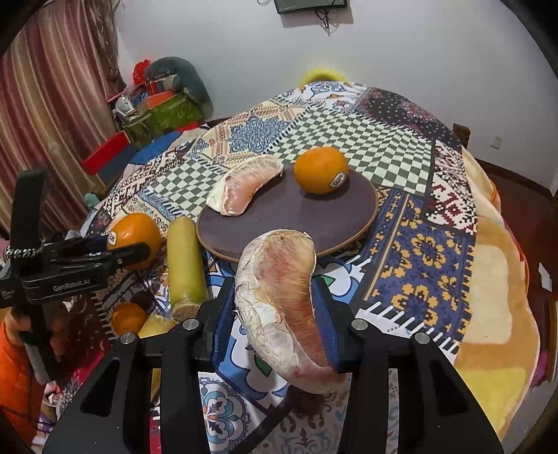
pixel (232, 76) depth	120.8 cm
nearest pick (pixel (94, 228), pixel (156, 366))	pixel (156, 366)
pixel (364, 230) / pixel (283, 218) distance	9.1 cm
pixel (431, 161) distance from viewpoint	24.6 cm
